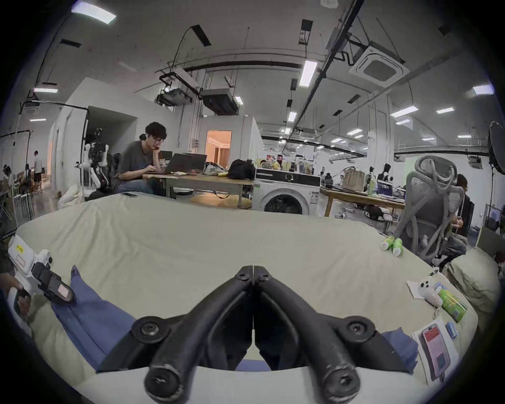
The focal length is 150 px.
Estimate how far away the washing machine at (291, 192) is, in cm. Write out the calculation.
Physical size: about 58.3 cm
Edge pixels: (253, 188), (318, 195)
Size in the image = sqrt((318 - 253)^2 + (195 - 188)^2) = 65 px
Distance from the camera = focal length * physical size / size in the image = 150 * 58.3 / 65 = 134.5 cm
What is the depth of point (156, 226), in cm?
54.2
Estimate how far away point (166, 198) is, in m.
1.034
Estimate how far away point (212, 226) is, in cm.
63.7
